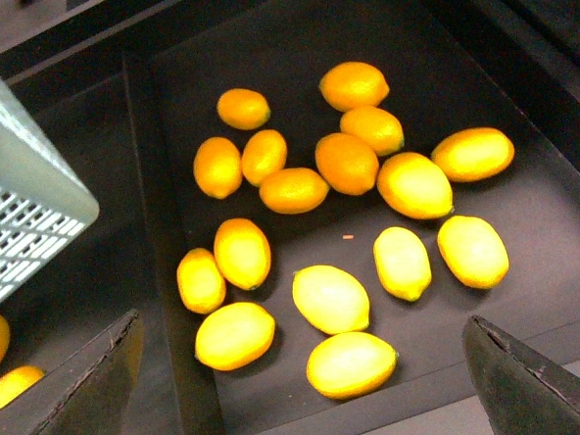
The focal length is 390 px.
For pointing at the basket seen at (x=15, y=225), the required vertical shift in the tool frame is down.
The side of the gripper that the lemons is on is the right.
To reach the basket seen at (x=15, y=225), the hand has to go left.
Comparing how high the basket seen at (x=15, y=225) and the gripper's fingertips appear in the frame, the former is higher.
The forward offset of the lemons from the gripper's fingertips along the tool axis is 235 mm.
